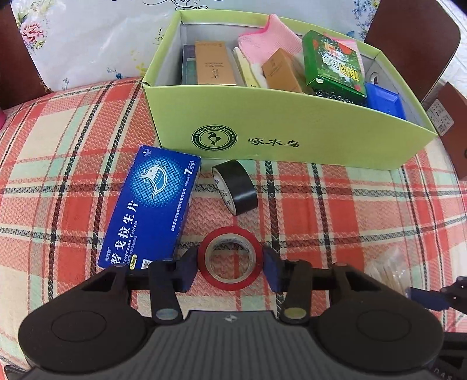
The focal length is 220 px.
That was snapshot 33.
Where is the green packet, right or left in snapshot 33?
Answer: Right
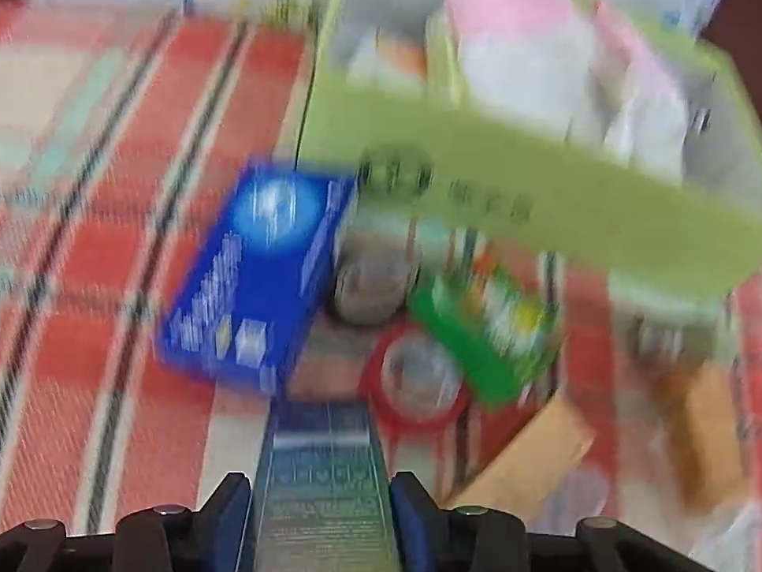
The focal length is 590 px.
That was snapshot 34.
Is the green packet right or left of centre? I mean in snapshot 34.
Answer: Right
